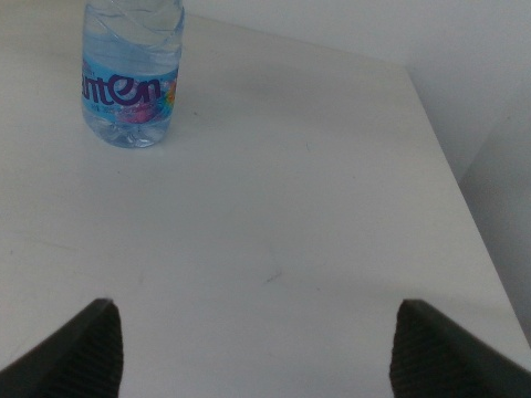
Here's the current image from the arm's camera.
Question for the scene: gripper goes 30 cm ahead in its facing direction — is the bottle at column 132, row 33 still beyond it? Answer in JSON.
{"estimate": false}
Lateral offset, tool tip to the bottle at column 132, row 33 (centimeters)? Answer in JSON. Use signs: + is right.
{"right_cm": -7}
